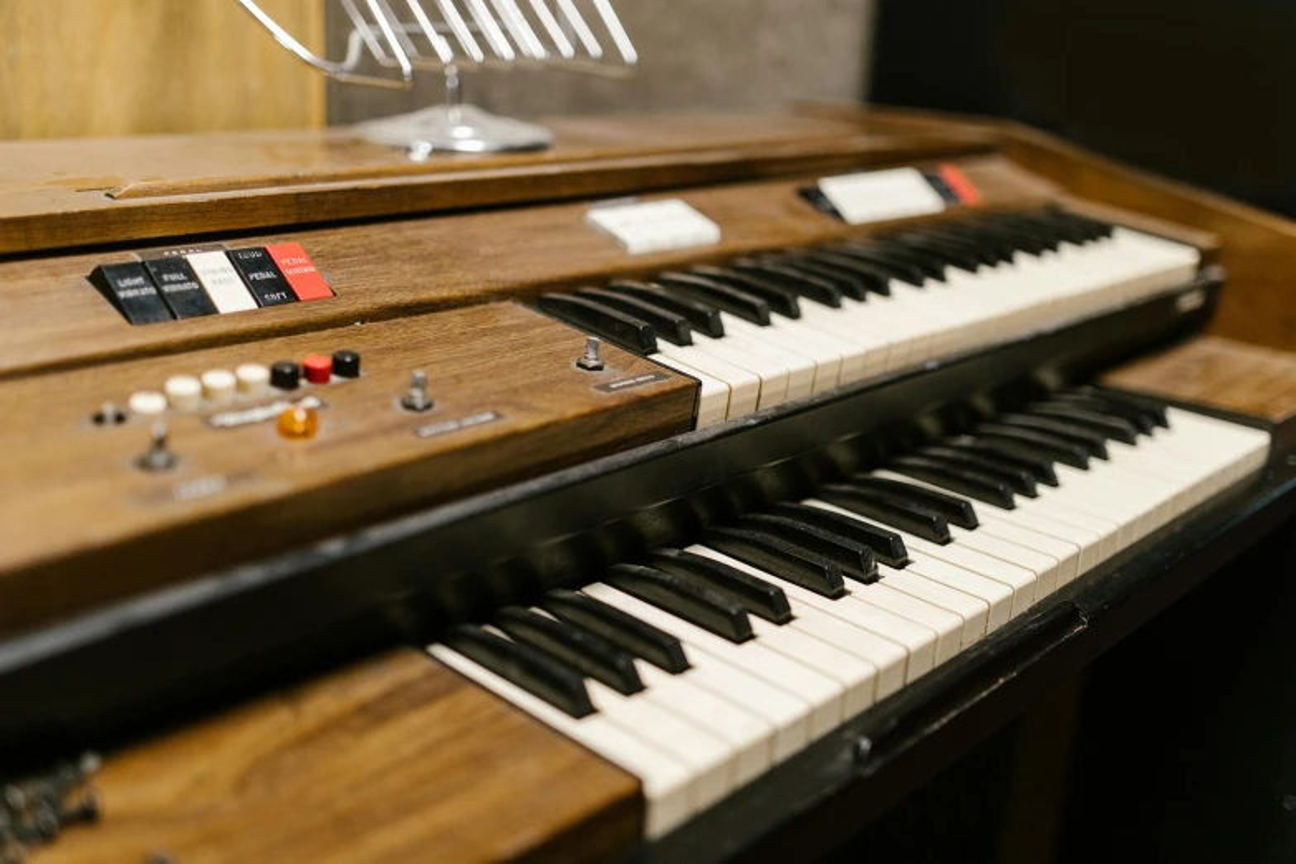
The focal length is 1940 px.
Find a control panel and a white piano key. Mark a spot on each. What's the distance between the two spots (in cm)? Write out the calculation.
Control panel: at (209, 282), depth ≈ 82.9 cm
White piano key: at (603, 744), depth ≈ 69.7 cm
Offset in the image plane ≈ 24.5 cm
Depth offset = 82.9 - 69.7 = 13.2 cm
Distance = √(offset in the image plane² + depth offset²) = √(24.5² + 13.2²) = 27.8 cm
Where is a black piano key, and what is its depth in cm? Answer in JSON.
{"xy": [523, 669], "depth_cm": 73.1}
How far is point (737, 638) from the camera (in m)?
0.779
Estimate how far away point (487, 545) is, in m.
0.758
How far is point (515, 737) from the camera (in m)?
0.690
